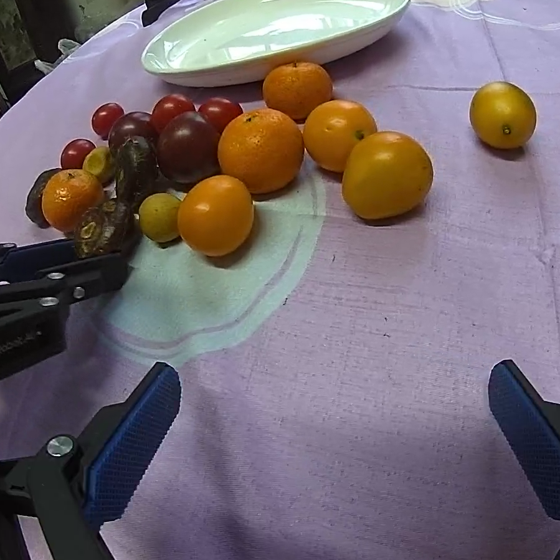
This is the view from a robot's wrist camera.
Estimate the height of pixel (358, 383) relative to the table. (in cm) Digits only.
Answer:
0.0
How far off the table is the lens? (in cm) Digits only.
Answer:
13.2
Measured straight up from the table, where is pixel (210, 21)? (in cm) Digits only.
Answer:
2.1
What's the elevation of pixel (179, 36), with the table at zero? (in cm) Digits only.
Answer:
2.4
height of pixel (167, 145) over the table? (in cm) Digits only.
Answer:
3.1
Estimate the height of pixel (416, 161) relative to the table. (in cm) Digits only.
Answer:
2.8
